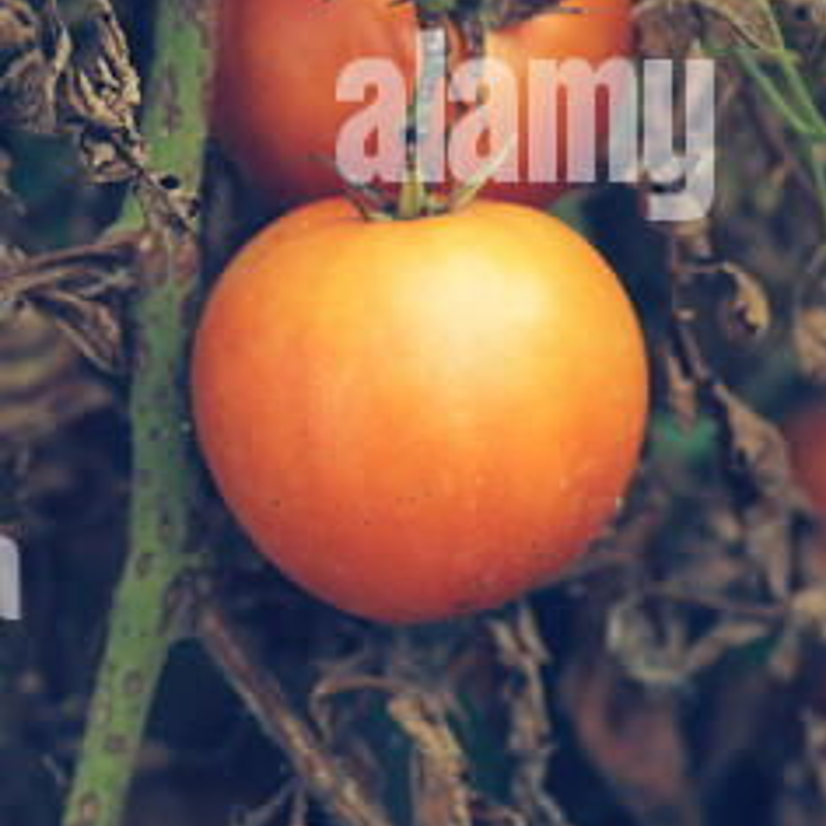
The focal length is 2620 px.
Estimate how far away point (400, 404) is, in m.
0.388
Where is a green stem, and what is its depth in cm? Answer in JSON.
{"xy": [813, 134], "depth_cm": 42.9}
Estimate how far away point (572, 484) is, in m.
0.401
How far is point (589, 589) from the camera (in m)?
0.477
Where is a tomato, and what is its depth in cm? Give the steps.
Location: (418, 404)
Edges: (194, 393), (645, 411)
Apparent size = sqrt((645 - 194)**2 + (411 - 393)**2) = 451 px
Physical size ~ 6.8 cm
Distance = focal length * physical size / apparent size = 2620 * 6.8 / 451 = 39.5 cm
